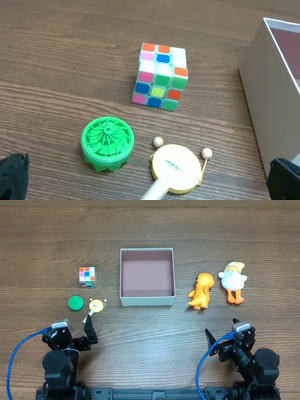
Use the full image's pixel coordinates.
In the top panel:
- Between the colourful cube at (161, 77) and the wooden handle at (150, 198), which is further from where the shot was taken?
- The colourful cube
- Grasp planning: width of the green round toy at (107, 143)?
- Around 5.0 centimeters
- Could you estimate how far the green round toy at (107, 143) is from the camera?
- Around 23.9 centimeters
